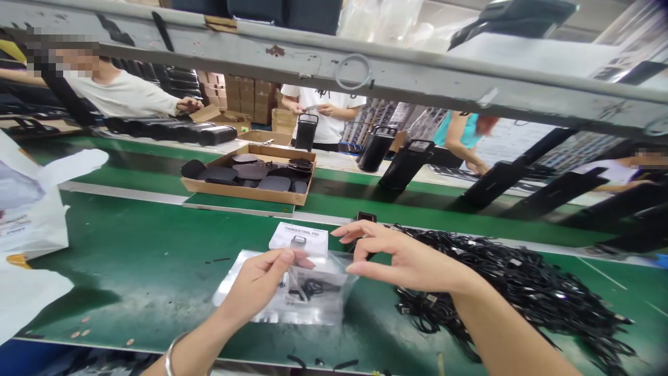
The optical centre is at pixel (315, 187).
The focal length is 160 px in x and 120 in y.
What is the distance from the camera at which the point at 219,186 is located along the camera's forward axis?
0.437 metres

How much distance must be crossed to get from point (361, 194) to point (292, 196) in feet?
1.912

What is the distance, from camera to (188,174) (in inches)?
18.22

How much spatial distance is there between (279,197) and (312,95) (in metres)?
0.836

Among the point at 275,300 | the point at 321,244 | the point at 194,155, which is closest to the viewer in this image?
the point at 275,300

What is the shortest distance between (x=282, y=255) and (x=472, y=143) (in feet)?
4.741

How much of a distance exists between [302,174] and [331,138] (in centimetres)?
58.9

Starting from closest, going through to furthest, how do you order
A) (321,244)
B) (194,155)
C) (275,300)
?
(275,300), (321,244), (194,155)

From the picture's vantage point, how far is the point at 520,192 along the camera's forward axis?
96.0 centimetres

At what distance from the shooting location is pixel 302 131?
2.820ft

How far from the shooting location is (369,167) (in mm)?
849

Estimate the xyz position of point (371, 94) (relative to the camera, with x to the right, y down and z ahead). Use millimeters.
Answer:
(189, -419, 554)

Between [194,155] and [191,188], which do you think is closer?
[191,188]

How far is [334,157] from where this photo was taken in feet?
3.323

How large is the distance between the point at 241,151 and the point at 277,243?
23.75 inches

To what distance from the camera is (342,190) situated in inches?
38.44

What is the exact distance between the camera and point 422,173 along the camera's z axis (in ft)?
3.213

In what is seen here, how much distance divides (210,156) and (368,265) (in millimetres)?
913

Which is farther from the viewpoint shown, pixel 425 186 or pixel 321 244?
pixel 425 186

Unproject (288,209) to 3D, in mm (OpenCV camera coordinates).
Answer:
(-77, 82, 460)

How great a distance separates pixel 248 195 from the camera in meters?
0.443

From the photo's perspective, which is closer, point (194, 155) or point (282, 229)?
point (282, 229)

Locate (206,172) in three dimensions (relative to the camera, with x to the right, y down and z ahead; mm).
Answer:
(-328, -62, 493)
